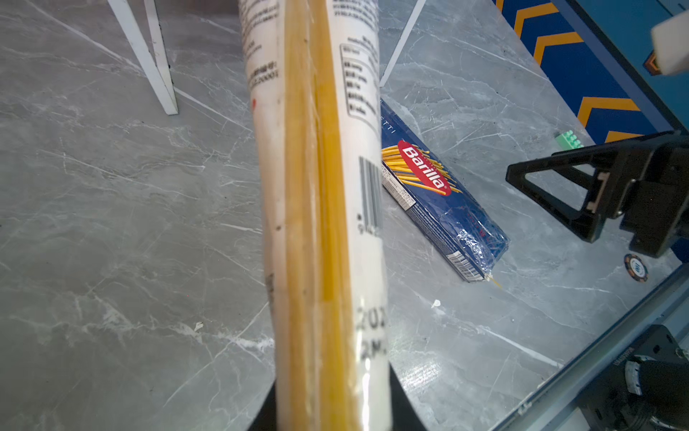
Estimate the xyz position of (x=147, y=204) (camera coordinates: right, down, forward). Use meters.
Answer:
(-0.190, -0.006, 0.243)

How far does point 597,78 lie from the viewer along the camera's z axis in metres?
0.48

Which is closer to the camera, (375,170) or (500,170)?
(375,170)

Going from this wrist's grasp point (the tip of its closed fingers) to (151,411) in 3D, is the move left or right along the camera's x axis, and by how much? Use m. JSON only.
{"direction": "left", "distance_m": 0.147}

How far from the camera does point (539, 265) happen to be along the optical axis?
33.4 cm

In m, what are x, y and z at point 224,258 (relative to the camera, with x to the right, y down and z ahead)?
(-0.112, 0.044, 0.243)

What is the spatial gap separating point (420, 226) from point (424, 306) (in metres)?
0.09

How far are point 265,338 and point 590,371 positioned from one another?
0.39 metres

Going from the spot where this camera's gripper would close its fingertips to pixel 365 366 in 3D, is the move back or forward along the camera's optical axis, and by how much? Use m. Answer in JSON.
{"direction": "back", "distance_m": 0.044}

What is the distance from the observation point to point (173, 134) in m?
0.27

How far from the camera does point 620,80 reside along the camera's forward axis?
460 millimetres

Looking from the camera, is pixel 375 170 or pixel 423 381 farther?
pixel 423 381

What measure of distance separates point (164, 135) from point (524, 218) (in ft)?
1.60

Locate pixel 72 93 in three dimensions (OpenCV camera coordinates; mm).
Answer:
(-287, -120, 263)

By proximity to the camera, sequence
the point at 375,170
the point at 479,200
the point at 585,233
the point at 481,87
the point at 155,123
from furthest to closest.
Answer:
the point at 481,87 → the point at 479,200 → the point at 155,123 → the point at 585,233 → the point at 375,170

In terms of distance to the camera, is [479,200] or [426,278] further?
[479,200]

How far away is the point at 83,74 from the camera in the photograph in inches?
10.74

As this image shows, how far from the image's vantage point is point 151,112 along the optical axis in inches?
10.88

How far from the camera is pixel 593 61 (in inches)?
19.14

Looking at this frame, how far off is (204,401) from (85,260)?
158 mm

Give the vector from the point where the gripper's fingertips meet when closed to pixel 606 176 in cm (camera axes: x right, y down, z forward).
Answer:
(18.5, -7.3, 7.0)

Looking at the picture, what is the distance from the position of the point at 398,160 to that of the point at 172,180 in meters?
0.25

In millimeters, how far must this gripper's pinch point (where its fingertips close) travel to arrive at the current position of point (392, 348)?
188

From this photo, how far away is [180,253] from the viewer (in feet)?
0.77

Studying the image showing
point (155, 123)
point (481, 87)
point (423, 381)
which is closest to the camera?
point (423, 381)

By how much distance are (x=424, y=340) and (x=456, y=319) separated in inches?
1.93

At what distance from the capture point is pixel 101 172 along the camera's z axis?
0.798 feet
